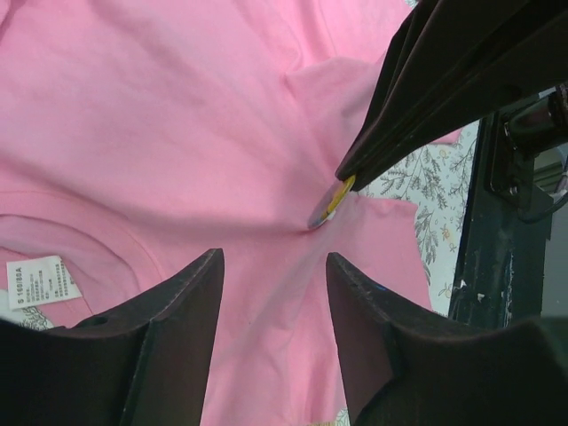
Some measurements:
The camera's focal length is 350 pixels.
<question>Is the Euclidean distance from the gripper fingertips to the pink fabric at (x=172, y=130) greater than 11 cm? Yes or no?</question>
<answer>Yes.</answer>
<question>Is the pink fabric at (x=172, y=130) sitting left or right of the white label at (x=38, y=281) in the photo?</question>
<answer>right</answer>
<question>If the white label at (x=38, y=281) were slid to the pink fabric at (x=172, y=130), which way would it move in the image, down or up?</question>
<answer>up</answer>
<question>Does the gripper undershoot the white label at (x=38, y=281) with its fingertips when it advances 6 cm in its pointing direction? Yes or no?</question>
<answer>No.</answer>
